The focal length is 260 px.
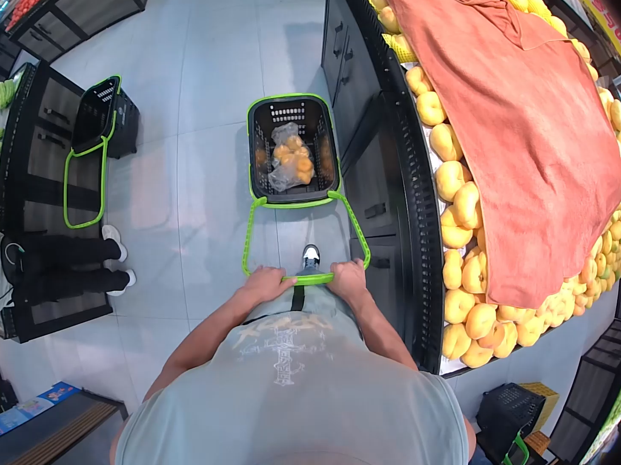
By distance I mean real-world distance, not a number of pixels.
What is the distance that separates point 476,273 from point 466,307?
103 mm

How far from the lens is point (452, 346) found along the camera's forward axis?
50.3 cm

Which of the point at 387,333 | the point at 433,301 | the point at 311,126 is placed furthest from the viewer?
the point at 311,126

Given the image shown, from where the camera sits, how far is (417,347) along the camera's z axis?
0.619 m

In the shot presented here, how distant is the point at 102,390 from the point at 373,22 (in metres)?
2.961

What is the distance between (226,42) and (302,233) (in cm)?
147.8

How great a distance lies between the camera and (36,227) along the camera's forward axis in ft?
2.376

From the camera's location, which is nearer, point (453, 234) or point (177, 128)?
point (453, 234)

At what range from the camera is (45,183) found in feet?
2.783

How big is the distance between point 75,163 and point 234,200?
1.116 m

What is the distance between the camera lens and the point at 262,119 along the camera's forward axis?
1176 mm

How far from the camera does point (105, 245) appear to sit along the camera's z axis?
1367 millimetres

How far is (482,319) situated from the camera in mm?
459

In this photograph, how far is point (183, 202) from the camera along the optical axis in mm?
1431

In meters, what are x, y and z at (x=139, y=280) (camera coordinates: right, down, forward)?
(-1.087, 0.319, 1.390)

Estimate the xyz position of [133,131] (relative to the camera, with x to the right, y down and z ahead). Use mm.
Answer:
(-1153, -683, 1341)

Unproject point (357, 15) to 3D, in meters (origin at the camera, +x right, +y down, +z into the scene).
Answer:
(0.188, -0.705, 0.627)

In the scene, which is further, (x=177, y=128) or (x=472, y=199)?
(x=177, y=128)

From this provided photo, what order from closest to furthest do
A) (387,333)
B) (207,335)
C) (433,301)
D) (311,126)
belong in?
(207,335), (387,333), (433,301), (311,126)

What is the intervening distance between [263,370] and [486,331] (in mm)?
514

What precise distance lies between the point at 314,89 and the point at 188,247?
1.244 meters

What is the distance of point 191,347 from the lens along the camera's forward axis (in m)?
0.397

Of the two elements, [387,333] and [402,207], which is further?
[402,207]
